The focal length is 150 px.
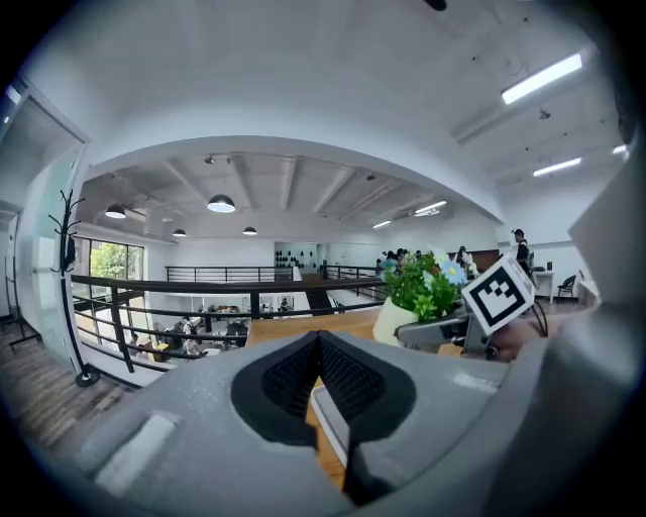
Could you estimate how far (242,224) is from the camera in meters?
6.21

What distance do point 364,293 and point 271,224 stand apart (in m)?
4.91

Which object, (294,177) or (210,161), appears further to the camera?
(294,177)

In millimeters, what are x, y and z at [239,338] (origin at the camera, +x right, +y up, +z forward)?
(-659, -663, 1059)

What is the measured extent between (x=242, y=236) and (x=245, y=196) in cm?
200.2

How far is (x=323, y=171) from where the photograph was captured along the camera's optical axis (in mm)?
4132

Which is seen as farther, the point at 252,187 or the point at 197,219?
the point at 197,219

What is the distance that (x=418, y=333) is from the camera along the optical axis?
0.17 m

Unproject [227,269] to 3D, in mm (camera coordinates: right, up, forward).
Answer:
(-4195, -551, 6190)

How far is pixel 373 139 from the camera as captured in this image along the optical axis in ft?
4.53

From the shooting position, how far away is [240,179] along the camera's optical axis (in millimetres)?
3911

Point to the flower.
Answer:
(422, 286)

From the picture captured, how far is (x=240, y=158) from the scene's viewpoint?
3202 mm

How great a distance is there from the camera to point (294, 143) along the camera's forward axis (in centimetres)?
119.5

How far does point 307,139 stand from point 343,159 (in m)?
0.44

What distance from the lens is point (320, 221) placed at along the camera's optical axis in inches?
287.15

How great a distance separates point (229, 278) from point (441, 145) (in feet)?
26.64

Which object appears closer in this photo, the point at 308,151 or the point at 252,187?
the point at 308,151
